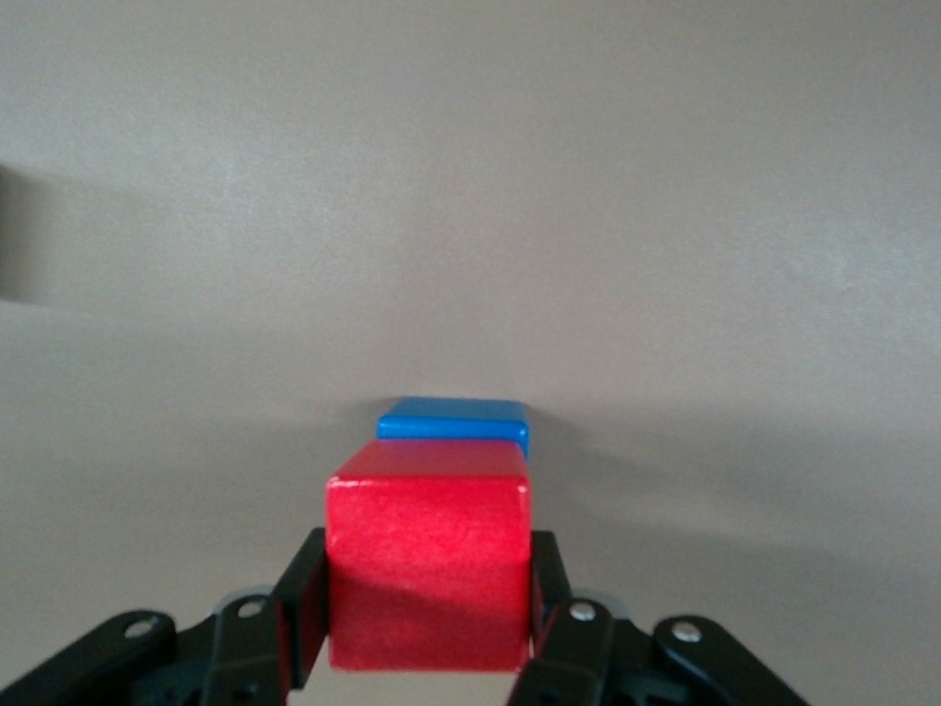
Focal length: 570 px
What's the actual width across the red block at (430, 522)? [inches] Around 2.0 in.
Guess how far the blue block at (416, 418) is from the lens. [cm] Around 19.2 cm.
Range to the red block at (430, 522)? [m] Around 0.141 m.
